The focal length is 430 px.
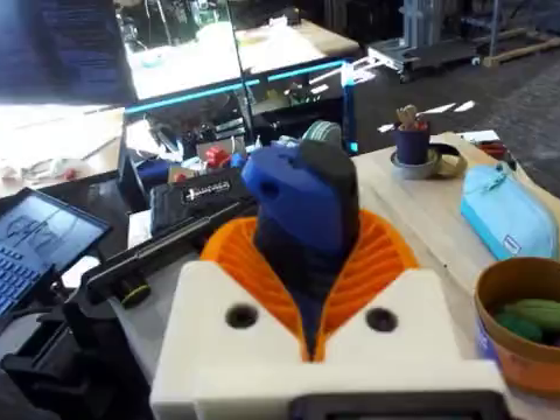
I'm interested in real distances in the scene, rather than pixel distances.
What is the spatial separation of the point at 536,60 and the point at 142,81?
348.8 centimetres

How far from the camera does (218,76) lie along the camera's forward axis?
2167 millimetres

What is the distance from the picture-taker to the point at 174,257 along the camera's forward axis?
0.317 m

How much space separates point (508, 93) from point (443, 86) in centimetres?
52.5

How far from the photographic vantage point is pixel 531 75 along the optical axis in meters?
3.509

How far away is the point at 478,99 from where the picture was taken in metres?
3.261

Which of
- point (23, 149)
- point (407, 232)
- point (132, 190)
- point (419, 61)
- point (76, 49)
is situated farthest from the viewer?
point (419, 61)

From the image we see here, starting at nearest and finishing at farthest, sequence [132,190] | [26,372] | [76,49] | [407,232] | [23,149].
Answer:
1. [26,372]
2. [407,232]
3. [76,49]
4. [23,149]
5. [132,190]

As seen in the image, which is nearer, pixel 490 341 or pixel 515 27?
pixel 490 341

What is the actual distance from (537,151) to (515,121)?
429mm

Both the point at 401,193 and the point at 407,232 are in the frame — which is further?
the point at 401,193

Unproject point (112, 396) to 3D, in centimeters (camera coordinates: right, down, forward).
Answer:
(-14.1, 15.7, 36.7)

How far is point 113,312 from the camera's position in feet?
0.980

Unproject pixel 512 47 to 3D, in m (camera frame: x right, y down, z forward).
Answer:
(2.246, -1.574, 4.002)

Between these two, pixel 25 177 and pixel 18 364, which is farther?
pixel 25 177

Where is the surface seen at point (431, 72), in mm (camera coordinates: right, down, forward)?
(1424, -1295, 3950)

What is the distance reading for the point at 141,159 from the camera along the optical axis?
2.576 meters

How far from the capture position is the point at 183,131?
9.021ft

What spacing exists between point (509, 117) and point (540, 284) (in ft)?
9.321

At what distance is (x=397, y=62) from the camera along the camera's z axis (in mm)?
3933

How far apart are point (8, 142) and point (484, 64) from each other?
3822 mm

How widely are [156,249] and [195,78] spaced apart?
2.027 metres

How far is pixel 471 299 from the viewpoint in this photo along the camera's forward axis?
23.36 inches
